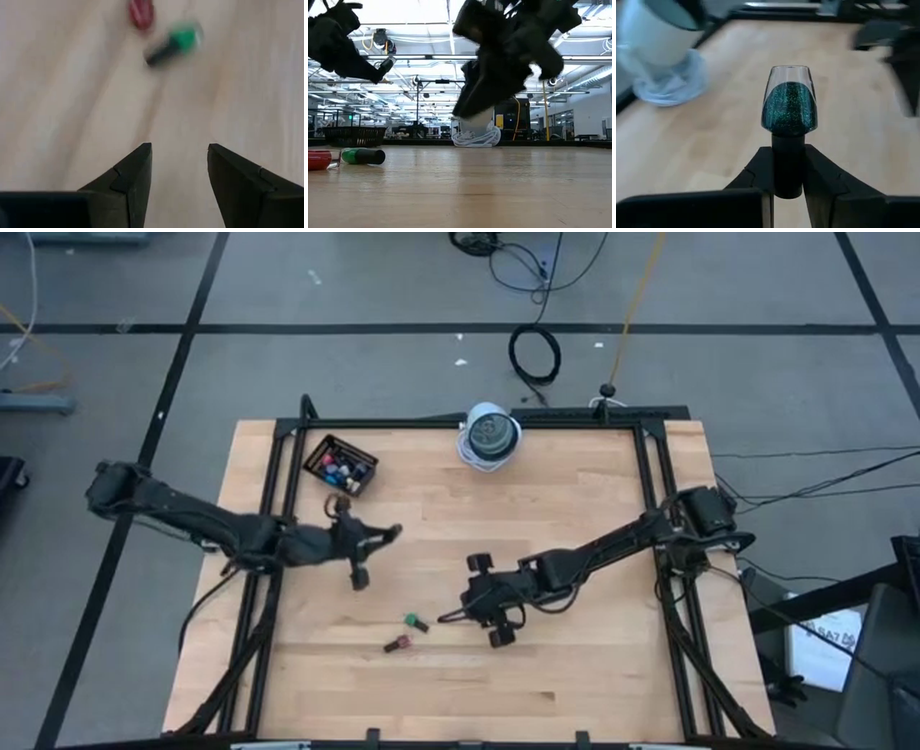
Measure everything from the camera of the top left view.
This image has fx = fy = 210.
In the camera picture, the jaws need to travel toward the green bottle at (173, 42) by going up.
Measured from the camera, the green bottle at (173, 42) is 180 mm away.
